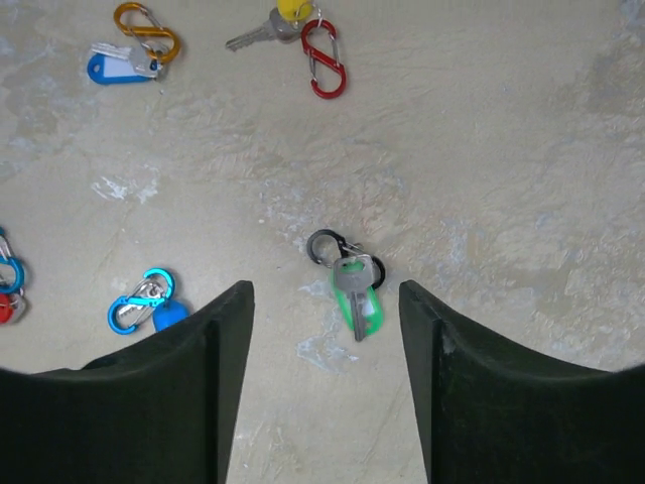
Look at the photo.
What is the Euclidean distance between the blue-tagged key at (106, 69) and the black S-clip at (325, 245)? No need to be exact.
About 19 cm.

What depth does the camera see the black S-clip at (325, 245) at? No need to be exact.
About 25 cm.

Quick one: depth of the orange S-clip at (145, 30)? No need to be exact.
About 25 cm.

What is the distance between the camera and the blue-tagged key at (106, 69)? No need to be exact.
About 26 cm.

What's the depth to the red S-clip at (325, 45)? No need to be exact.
About 25 cm.

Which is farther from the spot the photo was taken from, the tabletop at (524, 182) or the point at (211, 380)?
The tabletop at (524, 182).

